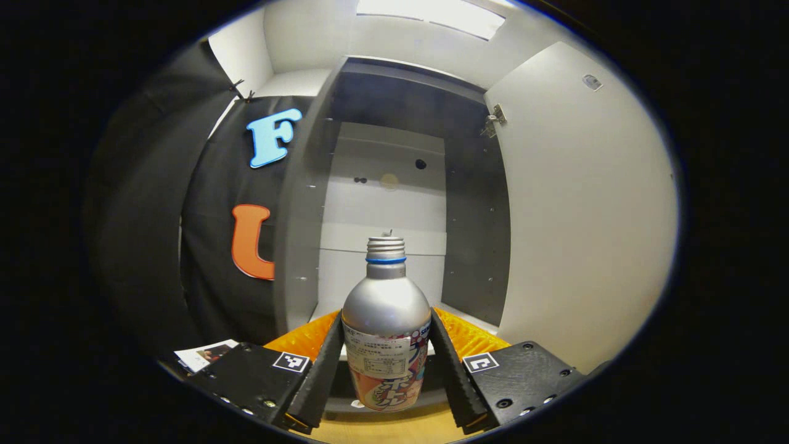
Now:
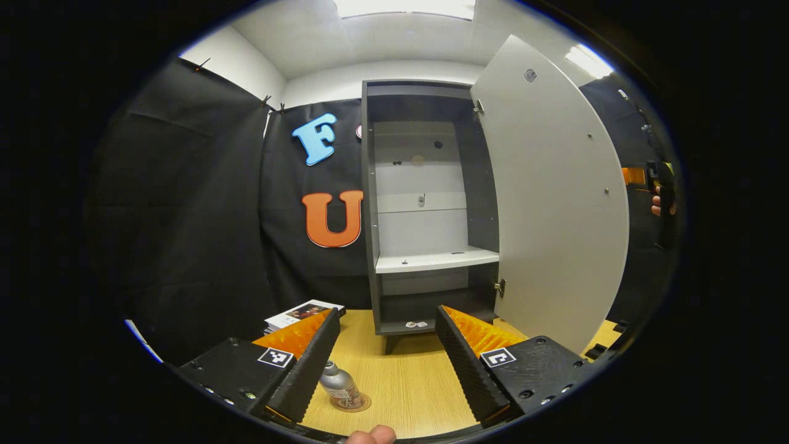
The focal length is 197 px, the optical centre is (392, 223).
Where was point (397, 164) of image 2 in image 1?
[360, 183]
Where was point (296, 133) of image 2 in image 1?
[251, 126]
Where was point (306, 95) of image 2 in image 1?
[283, 89]
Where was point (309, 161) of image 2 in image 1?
[254, 163]
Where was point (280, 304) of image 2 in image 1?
[203, 335]
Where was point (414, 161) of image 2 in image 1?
[384, 182]
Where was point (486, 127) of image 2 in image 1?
[505, 140]
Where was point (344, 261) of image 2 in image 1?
[271, 301]
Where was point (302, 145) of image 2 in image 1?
[253, 142]
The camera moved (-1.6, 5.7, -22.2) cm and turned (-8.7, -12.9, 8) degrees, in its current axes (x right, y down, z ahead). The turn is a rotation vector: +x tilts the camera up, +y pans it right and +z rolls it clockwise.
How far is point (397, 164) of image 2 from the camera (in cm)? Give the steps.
Match in image 1: (360, 183)
Lens distortion: too large to triangulate
Depth ≈ 70.8 cm
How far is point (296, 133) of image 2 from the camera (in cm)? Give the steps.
Match in image 1: (251, 126)
Lens distortion: too large to triangulate
Depth ≈ 89.3 cm
